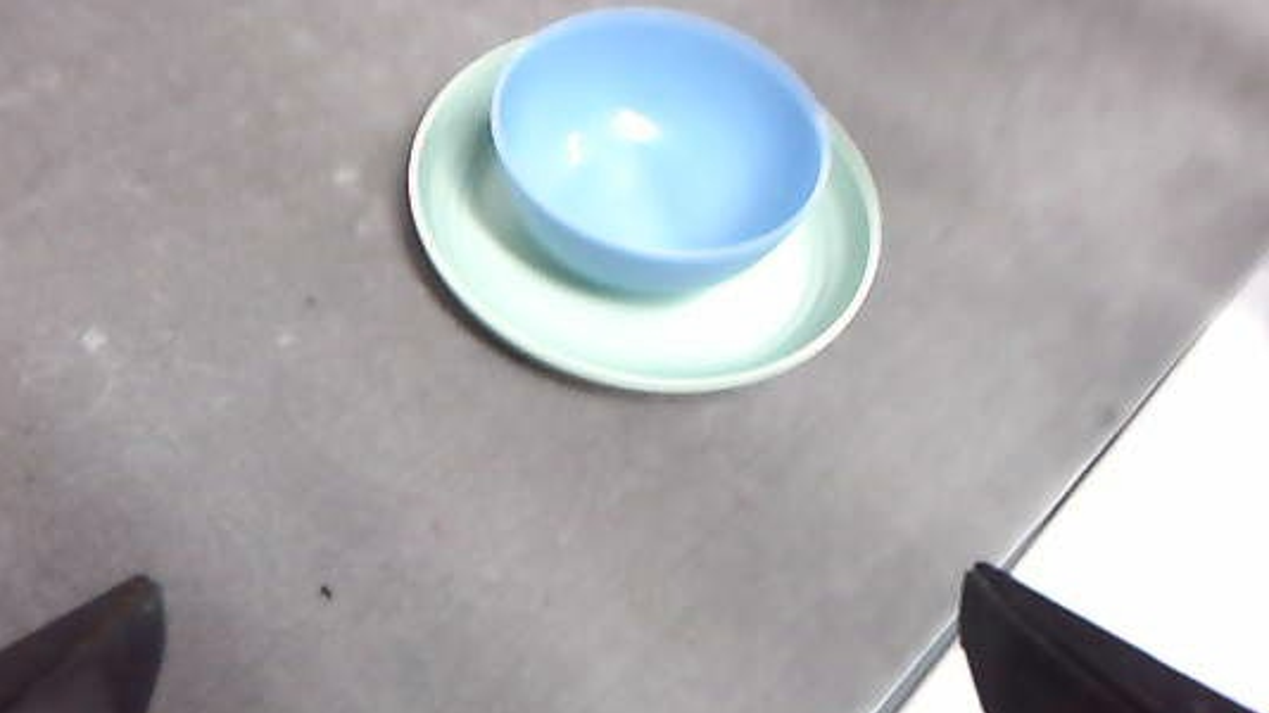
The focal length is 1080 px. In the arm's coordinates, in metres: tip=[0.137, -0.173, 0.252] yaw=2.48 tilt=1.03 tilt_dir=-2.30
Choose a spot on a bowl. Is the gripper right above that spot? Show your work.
Bowl: at (659, 146)
Where the gripper would land: below the picture
Error right in the picture ≈ 0.064 m
Error up in the picture ≈ 0.318 m
Picture right, in the arm's axes = (cos(yaw), sin(yaw)) = (cos(2.48), sin(2.48)) = (-0.789, 0.614)
Picture up, in the arm's axes = (-sin(yaw), cos(yaw)) = (-0.614, -0.789)
Move = error right * picture right + error up * picture up = 0.064 * (-0.789, 0.614) + 0.318 * (-0.614, -0.789) = (-0.246, -0.212) m
New position = tip + move = (0.137, -0.173) + (-0.246, -0.212) = (-0.109, -0.385) m
Length of the move = sqrt((-0.246)^2 + (-0.212)^2) = 0.325 m
Lined up (within 0.02 m)? 0.325 >= 0.02, so no
